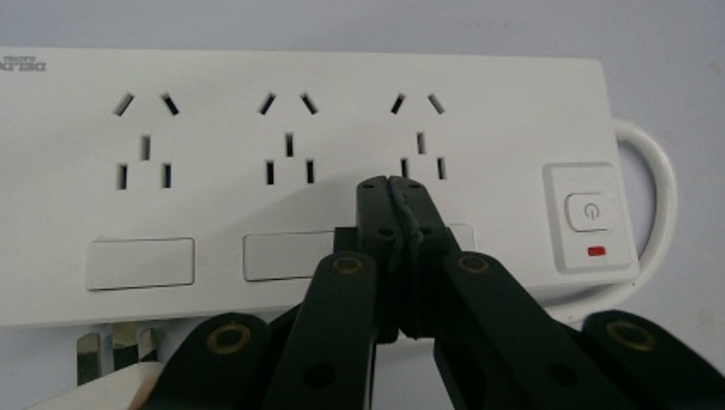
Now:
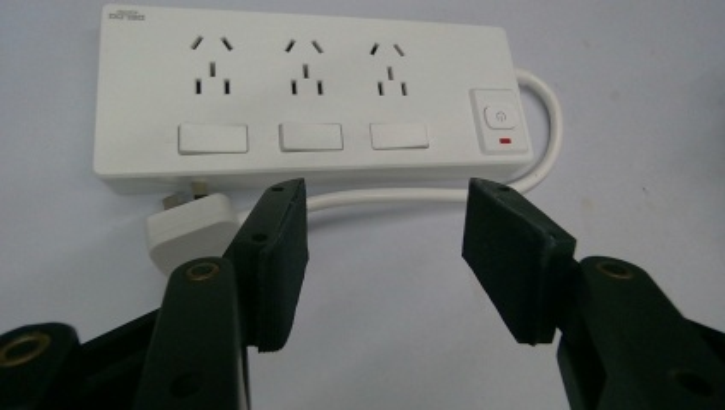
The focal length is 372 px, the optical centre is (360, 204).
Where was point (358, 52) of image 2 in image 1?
[372, 109]
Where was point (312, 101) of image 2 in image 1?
[296, 195]
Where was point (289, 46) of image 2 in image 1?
[266, 105]
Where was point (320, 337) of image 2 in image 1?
out of view
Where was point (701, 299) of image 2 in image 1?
out of view
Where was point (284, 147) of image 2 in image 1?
[248, 276]
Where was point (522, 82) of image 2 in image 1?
[619, 138]
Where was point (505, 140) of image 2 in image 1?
[596, 251]
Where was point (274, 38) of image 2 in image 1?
[243, 92]
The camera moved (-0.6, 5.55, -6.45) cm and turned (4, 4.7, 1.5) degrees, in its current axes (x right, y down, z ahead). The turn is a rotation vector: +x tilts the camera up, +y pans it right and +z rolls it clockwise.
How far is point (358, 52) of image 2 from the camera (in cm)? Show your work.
In image 1: (372, 109)
Lens distortion: small
With the camera's turn undone = (372, 109) rotated by (-4, -4.7, -1.5) degrees = (339, 136)
Shift in y = 136 - 52 = 84 px
Pixels from centre = 136 - 204 = -68 px
Depth = (focal length * move down - pixels from centre * move ahead) / shift = (372 * 5.55 - (-68) * (-6.45)) / 84 = (2064.6 - 438.6) / 84 = 1626 / 84 = 19.4 cm
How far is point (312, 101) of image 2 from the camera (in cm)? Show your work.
In image 1: (296, 195)
Lens distortion: small
With the camera's turn undone = (296, 195) rotated by (-4, -4.7, -1.5) degrees = (264, 223)
Shift in y = 223 - 101 = 122 px
Pixels from centre = 223 - 204 = 19 px
Depth = (focal length * move down - pixels from centre * move ahead) / shift = (372 * 5.55 - 19 * (-6.45)) / 122 = (2064.6 - (-122.55)) / 122 = 2187.15 / 122 = 17.9 cm
